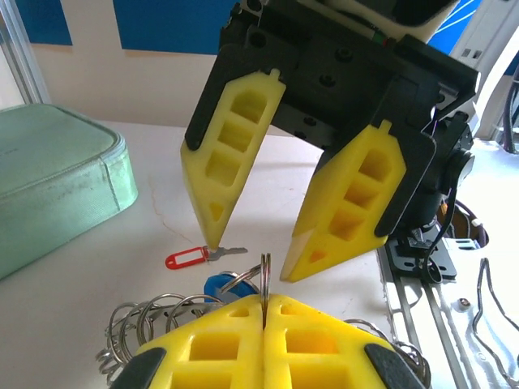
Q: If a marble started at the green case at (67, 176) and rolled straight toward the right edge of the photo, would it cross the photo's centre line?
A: yes
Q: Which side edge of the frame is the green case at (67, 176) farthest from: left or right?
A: right
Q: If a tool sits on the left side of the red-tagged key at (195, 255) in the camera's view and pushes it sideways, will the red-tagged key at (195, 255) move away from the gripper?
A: no
